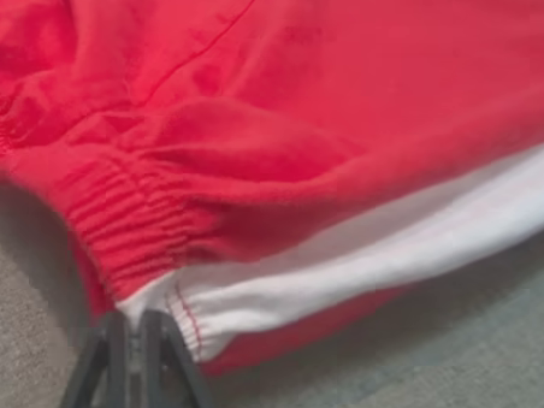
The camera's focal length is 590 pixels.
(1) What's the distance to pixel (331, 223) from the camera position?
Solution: 0.142 meters.
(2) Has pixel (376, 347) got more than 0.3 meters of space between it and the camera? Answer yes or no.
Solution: No.
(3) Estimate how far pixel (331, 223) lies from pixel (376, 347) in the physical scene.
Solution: 0.041 meters.
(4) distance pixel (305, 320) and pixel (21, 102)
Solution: 0.103 meters.
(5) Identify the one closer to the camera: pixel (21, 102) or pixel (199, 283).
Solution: Pixel (199, 283).
